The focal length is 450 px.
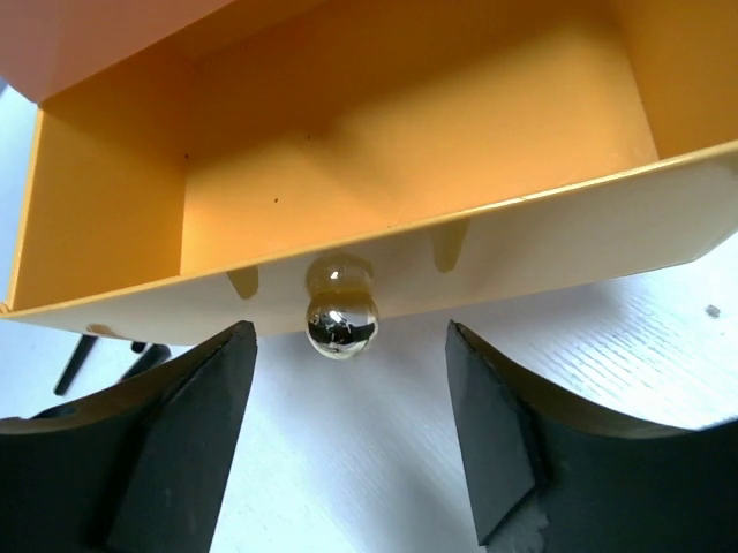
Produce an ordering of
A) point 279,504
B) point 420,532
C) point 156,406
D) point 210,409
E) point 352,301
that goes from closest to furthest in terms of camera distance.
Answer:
point 156,406, point 210,409, point 352,301, point 420,532, point 279,504

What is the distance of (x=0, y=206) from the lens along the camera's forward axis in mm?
491

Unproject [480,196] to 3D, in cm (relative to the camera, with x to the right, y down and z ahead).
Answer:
(4.1, -3.2, 16.8)

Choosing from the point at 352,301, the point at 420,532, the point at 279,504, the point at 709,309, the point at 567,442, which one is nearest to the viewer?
the point at 567,442

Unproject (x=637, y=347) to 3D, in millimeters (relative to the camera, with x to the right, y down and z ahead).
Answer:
(134, 32, 224)

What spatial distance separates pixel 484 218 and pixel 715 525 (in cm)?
6.6

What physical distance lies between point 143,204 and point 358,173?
3.95 inches

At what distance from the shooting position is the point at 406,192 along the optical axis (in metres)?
0.181

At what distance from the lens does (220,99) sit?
23.6 cm

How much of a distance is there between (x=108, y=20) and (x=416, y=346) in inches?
8.17

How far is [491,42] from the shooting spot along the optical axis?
0.180 metres

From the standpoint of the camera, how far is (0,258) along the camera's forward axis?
46.5cm

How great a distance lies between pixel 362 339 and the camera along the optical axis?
135 mm

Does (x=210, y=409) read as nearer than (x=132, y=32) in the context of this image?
Yes

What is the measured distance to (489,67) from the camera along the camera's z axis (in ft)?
0.586

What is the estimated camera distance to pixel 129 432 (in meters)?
0.073

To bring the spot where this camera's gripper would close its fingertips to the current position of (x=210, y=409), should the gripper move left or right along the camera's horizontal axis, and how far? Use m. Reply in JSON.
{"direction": "left", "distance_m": 0.032}

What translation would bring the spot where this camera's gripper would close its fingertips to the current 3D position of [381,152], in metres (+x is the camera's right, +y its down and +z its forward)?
(0.011, -0.072, 0.040)

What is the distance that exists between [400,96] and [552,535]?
17.1 cm

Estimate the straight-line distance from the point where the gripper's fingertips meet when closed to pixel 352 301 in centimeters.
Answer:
1.9

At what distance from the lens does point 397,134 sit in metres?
0.189

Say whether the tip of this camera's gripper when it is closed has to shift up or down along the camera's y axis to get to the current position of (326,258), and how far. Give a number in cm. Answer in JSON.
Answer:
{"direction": "up", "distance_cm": 2.3}

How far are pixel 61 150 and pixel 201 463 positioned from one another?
143 mm

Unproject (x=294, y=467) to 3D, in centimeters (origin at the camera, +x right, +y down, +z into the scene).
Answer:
(-4.7, 11.5, 28.2)

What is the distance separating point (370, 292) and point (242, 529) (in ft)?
0.745

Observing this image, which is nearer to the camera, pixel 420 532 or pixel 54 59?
pixel 54 59
